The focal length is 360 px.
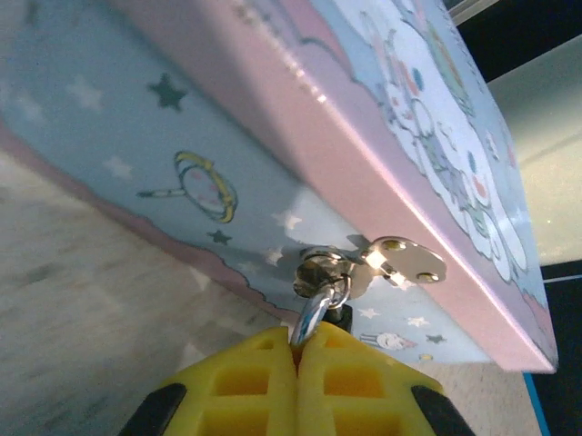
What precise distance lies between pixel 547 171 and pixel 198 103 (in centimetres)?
22.7

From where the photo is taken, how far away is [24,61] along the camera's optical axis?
2.49 inches

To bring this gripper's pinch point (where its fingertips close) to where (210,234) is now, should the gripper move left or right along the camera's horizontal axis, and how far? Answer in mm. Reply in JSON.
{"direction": "left", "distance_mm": 22}

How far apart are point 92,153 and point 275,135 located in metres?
0.04

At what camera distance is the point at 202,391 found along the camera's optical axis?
2.42 inches

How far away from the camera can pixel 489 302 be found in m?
0.09

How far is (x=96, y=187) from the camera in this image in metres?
0.09

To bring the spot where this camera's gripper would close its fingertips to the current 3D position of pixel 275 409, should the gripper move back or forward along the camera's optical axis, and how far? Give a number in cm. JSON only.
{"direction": "back", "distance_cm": 3.6}

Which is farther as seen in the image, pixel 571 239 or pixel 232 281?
pixel 571 239

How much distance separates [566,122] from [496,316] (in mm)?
165

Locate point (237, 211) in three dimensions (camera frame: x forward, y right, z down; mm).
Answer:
(83, -12, -1)

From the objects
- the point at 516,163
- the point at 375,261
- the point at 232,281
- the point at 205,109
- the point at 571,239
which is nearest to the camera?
the point at 205,109

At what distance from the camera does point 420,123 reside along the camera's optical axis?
0.09 m

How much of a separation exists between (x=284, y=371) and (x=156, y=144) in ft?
0.17

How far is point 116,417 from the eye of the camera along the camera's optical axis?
84mm

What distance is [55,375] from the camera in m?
0.08

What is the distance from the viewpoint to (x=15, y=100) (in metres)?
0.07

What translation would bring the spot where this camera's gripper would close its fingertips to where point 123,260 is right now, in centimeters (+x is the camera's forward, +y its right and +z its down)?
(0.3, -4.7, -2.3)

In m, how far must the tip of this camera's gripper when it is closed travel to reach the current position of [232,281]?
0.03

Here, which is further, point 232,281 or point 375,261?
point 232,281

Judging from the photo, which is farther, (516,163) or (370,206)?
(516,163)

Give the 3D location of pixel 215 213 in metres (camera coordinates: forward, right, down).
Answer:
(0.085, -0.018, -0.001)

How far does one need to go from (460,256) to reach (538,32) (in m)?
0.48

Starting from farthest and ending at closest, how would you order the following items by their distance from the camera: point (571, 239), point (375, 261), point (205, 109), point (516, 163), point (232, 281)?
1. point (571, 239)
2. point (516, 163)
3. point (232, 281)
4. point (375, 261)
5. point (205, 109)

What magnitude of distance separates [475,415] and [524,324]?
0.18 metres

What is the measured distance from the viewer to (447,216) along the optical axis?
0.08 m

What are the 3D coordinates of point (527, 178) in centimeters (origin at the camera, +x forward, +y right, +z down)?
(21.8, 14.7, -2.4)
